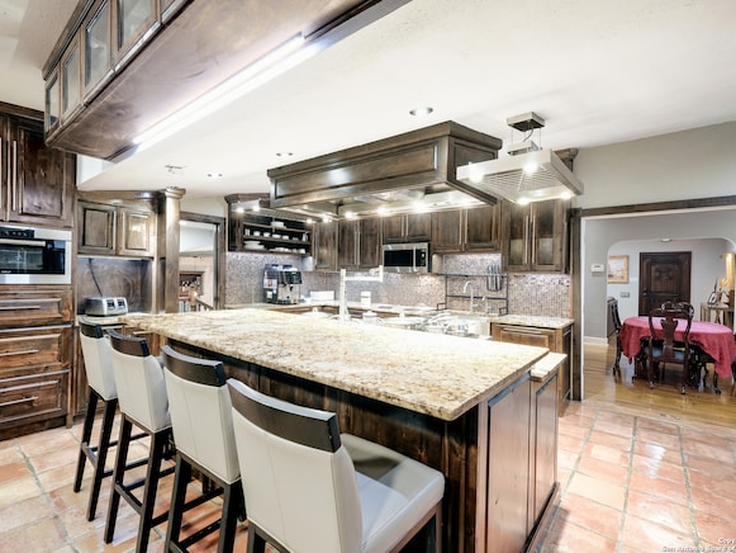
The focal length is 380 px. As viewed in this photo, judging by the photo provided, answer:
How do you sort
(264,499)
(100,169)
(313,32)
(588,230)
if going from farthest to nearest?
(588,230)
(100,169)
(313,32)
(264,499)

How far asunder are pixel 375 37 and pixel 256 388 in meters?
1.71

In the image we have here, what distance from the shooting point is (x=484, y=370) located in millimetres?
1383

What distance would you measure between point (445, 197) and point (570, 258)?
219 centimetres

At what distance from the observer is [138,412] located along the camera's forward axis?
5.93ft

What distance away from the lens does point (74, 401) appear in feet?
11.0

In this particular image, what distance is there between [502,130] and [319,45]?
5.66ft

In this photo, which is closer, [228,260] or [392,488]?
[392,488]

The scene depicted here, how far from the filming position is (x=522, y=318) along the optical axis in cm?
413

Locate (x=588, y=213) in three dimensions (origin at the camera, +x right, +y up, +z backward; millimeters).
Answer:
(2213, 629, -3846)

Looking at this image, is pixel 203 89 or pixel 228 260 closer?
pixel 203 89

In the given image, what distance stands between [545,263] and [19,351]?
4820 mm

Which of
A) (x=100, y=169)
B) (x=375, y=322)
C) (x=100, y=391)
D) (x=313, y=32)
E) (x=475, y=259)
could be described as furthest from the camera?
(x=475, y=259)

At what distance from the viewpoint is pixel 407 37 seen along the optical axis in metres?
1.50

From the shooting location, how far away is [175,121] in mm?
2053

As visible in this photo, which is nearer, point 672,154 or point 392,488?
point 392,488

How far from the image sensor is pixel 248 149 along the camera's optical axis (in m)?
2.73

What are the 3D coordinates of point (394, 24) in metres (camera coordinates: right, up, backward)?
(0.10, 0.92, -1.41)

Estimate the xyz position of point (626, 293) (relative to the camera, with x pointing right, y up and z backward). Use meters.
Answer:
(6.02, -0.40, -8.93)

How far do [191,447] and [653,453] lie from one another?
327 cm

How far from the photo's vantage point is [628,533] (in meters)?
2.03

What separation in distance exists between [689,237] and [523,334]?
17.2 ft

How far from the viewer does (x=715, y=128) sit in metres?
3.18
